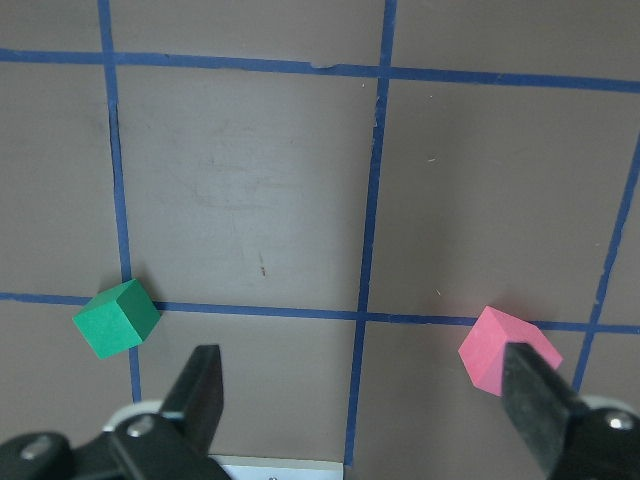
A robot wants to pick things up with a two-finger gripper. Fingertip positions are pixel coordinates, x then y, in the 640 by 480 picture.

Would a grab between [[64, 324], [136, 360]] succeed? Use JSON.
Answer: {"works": false, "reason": "slips"}

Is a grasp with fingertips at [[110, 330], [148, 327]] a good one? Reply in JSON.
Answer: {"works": false, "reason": "too_narrow"}

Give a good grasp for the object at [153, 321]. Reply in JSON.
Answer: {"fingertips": [[106, 273], [141, 352]]}

